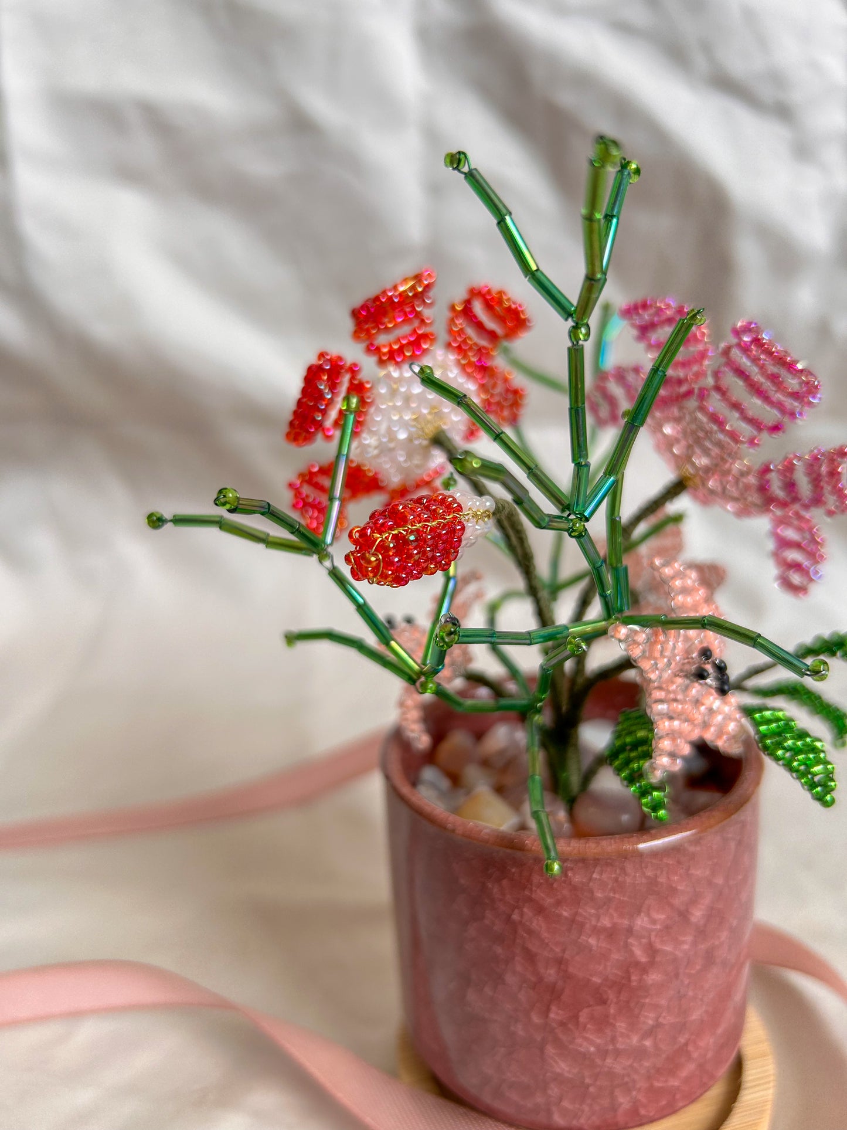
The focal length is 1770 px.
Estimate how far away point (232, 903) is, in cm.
43.7
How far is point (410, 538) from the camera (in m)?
0.27
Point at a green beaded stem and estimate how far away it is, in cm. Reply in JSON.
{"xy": [642, 409], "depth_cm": 28.7}
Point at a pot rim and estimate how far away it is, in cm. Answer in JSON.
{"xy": [576, 842], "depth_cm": 31.0}
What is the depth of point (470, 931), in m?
0.32
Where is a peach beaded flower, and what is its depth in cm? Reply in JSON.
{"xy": [679, 659], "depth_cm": 30.7}
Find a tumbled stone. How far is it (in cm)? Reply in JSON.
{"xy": [605, 809], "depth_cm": 34.1}
